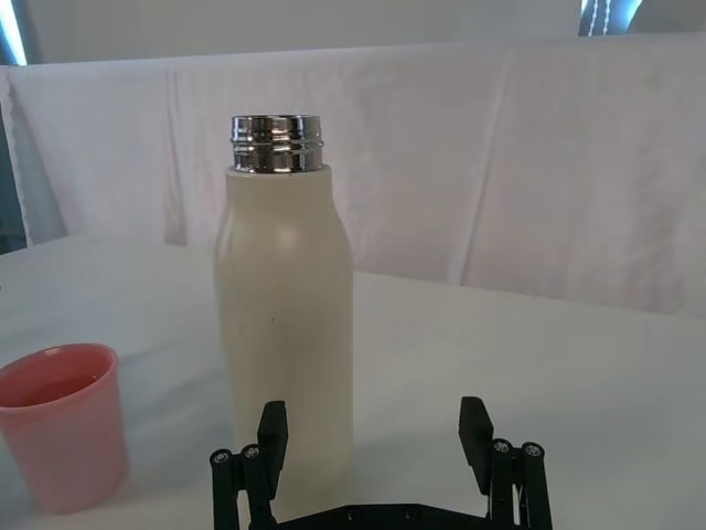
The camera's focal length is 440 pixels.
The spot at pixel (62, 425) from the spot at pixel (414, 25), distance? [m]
Looks like 0.785 m.

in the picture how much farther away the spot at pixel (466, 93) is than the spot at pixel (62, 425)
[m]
I'd say 0.315 m.

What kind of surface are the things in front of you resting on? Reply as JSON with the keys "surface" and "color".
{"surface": "table", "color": "white"}

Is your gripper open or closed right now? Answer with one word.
Open

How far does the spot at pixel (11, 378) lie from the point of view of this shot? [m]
0.258 m.

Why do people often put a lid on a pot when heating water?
A lid traps heat, so the water boils sooner and less energy is wasted.

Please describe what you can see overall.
A cream-colored bottle with a shiny metal neck and no lid stands on a white surface, with a pink cup to its left. Behind them hangs a pale pinkish-white cloth in front of a plain wall. The black fingers of my gripper show at the bottom of the view.

